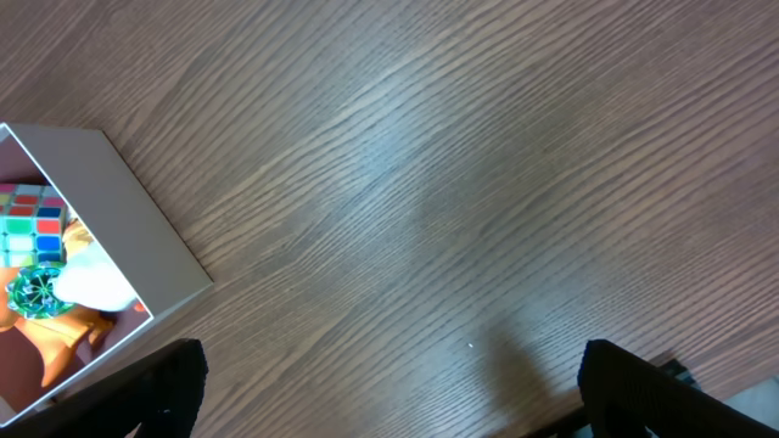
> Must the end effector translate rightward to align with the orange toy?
No.
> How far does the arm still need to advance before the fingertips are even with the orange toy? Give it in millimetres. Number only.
215
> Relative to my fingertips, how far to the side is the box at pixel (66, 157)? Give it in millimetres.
left by 273
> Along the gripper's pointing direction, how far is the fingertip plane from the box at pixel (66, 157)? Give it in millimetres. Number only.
249
